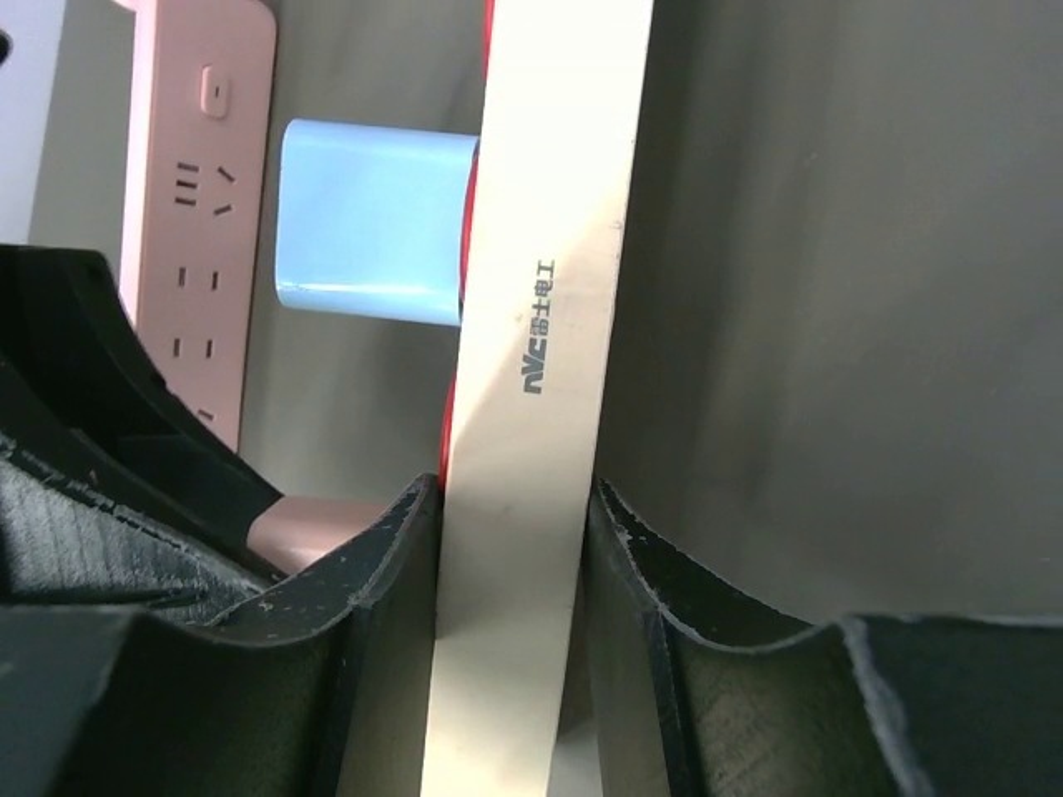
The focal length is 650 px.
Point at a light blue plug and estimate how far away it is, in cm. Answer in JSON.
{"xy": [371, 215], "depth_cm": 13.6}
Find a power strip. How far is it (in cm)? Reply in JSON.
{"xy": [201, 50], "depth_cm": 23.7}
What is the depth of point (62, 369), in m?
0.16
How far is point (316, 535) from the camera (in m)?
0.15
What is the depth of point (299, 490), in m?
0.26
